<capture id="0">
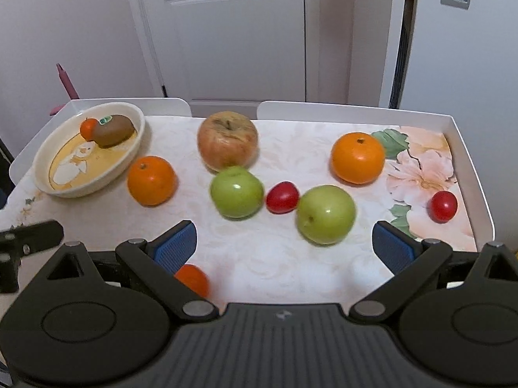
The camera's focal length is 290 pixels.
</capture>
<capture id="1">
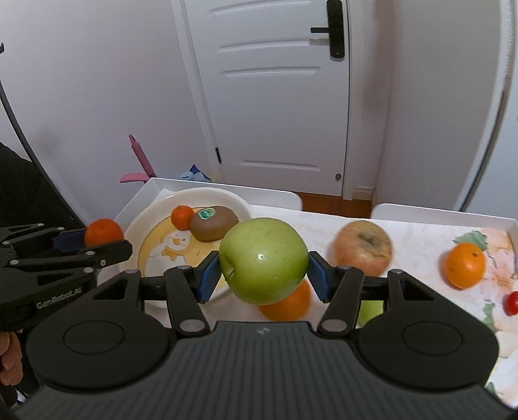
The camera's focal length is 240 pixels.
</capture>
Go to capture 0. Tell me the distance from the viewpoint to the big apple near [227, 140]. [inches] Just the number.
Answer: 12.1
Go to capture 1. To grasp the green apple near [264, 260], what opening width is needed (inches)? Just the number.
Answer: 1.8
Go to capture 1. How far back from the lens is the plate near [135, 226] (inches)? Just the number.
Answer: 13.1
